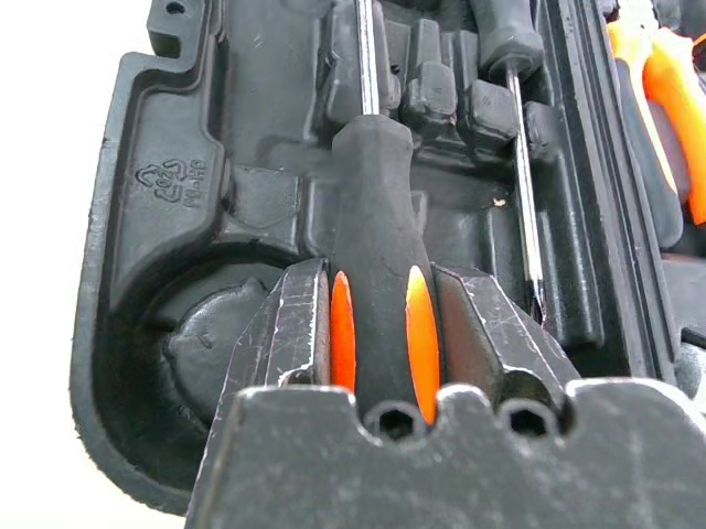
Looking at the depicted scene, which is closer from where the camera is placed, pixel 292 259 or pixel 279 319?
pixel 279 319

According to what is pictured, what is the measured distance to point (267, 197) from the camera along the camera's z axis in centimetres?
11.6

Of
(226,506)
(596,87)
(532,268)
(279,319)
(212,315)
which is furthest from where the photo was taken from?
(596,87)

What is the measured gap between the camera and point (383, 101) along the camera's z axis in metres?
0.13

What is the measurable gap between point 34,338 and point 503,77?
167 millimetres

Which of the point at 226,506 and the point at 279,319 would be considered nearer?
the point at 226,506

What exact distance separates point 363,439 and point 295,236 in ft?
0.22

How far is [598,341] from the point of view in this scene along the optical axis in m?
0.12

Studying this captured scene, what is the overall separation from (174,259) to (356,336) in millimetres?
46

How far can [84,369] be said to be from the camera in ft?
0.28

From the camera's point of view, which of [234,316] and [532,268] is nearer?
[234,316]

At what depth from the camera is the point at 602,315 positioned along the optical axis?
4.96 inches

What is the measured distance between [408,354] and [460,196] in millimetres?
76

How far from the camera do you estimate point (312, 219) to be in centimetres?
11.1

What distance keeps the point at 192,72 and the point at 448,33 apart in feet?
0.31

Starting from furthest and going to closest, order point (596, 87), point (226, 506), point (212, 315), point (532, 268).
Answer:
point (596, 87), point (532, 268), point (212, 315), point (226, 506)

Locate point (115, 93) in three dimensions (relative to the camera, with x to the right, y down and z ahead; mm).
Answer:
(-56, -41, 103)

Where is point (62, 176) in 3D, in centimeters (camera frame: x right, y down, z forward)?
(-8.0, -2.4, 12.1)

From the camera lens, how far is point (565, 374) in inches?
2.53

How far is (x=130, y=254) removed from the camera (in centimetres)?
9.5

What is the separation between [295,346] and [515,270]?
8.6cm

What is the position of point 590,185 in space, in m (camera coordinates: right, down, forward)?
(0.077, -0.024, 0.137)

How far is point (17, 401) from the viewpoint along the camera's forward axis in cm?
10.1
